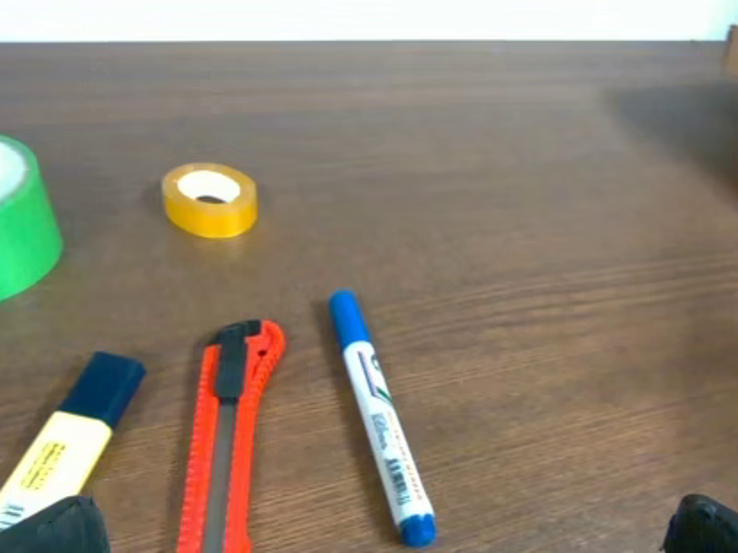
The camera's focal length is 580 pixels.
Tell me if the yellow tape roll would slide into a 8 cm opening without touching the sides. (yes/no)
Yes.

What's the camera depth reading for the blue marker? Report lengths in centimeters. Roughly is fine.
23

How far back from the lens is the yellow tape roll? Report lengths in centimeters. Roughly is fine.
36

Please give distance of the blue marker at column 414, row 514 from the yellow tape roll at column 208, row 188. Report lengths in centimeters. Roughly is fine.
25

